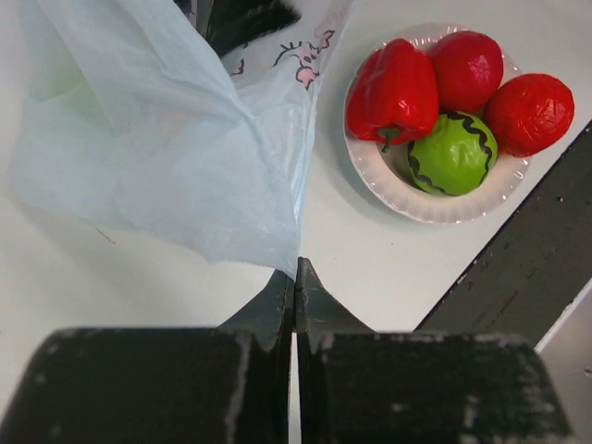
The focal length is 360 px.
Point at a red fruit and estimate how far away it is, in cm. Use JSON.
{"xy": [467, 60], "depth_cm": 32.6}
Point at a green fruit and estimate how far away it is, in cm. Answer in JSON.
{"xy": [450, 161], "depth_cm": 32.2}
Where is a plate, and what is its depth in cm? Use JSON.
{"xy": [383, 171], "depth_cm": 36.5}
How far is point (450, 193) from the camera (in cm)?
34.5
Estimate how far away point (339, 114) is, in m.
0.398
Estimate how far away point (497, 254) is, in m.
0.410
